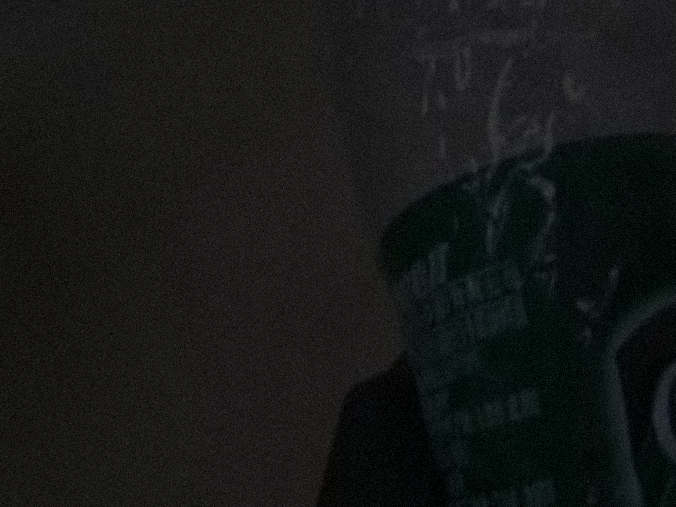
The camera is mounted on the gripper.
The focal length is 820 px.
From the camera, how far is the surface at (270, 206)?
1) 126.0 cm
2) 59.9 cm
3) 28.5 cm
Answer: 2) 59.9 cm
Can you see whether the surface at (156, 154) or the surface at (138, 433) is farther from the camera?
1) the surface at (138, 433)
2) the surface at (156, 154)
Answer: 2) the surface at (156, 154)
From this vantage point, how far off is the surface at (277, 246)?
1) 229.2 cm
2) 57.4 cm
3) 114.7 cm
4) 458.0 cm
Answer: 2) 57.4 cm
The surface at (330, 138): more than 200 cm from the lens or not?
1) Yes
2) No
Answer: 2) No
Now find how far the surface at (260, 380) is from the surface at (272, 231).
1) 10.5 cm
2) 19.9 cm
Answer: 1) 10.5 cm
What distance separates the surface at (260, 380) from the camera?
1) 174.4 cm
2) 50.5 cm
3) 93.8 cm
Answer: 2) 50.5 cm
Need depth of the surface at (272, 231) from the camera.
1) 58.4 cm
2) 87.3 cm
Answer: 1) 58.4 cm
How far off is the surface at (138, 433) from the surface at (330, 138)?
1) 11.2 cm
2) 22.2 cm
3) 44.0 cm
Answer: 2) 22.2 cm
